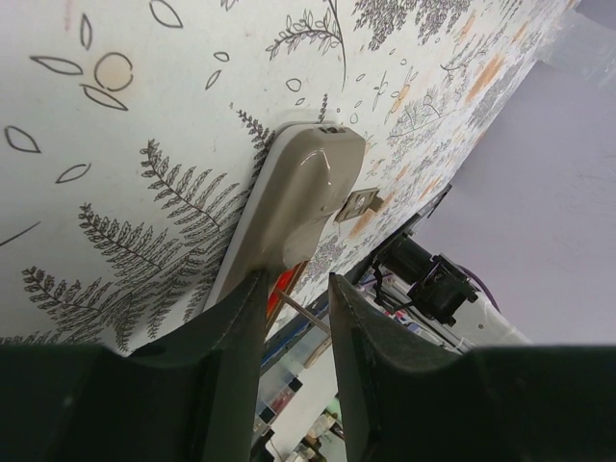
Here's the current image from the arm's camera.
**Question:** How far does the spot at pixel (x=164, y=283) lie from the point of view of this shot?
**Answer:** ~12.9 cm

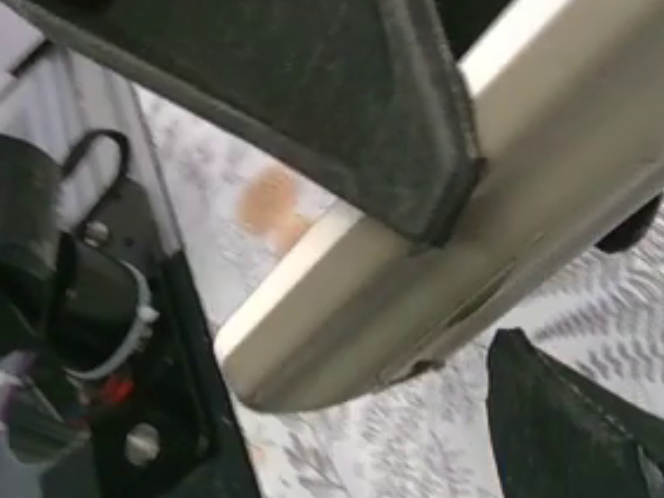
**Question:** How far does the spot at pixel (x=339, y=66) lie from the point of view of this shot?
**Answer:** ~11.9 cm

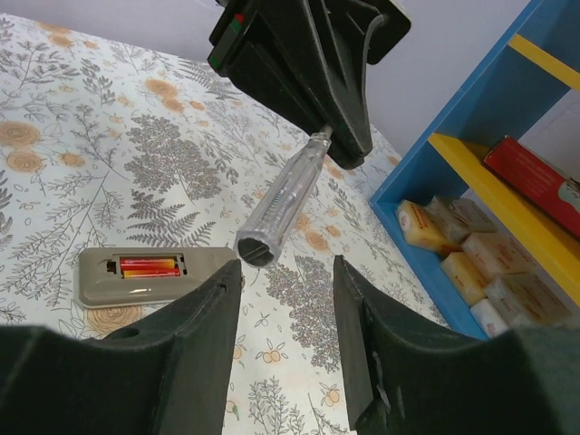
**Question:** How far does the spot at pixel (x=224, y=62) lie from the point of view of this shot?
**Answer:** ~17.8 cm

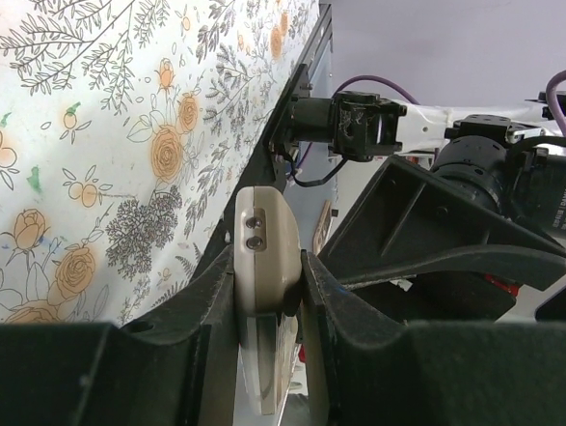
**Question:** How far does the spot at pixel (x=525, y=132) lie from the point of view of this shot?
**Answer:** ~31.9 cm

